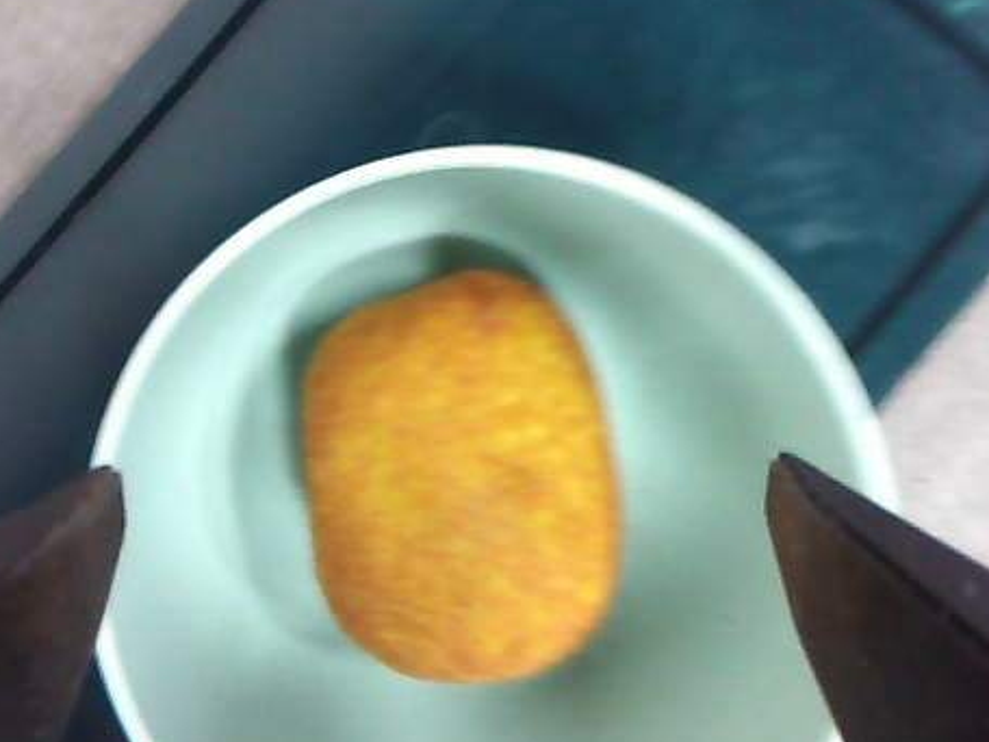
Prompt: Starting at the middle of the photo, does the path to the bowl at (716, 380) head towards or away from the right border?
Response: towards

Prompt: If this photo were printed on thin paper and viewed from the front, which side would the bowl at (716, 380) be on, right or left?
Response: right

